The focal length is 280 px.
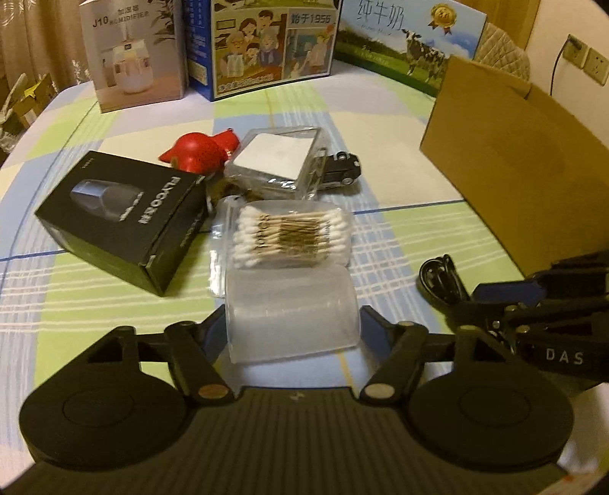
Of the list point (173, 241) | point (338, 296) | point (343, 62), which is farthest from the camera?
point (343, 62)

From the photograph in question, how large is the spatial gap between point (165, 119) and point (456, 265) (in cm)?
35.7

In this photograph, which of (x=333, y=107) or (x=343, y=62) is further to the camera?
(x=343, y=62)

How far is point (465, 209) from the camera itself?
25.6cm

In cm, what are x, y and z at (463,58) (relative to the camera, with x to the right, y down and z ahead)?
(17.5, -19.5, 21.6)

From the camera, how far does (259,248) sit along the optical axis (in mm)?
174

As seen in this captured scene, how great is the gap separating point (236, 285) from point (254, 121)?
23.1cm

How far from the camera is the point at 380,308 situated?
184 millimetres

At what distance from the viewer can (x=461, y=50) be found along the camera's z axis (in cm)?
34.1

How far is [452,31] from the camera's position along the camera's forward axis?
327mm

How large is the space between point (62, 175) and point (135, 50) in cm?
18.2

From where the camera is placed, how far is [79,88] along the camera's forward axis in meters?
0.380

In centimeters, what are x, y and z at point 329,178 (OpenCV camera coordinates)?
(2.6, -5.3, 23.2)

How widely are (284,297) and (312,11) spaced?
39.6 cm

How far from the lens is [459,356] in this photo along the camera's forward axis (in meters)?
0.071

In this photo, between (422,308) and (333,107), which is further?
(333,107)

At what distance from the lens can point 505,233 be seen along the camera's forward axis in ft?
0.723

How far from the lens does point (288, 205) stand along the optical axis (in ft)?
0.621

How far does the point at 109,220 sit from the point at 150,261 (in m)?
0.046

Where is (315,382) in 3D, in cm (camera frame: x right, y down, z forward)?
(1.0, 8.1, 15.1)

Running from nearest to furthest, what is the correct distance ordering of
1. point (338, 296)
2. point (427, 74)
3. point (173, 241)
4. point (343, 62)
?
point (338, 296) → point (173, 241) → point (427, 74) → point (343, 62)

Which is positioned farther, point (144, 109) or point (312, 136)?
point (144, 109)

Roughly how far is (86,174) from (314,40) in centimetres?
36.3
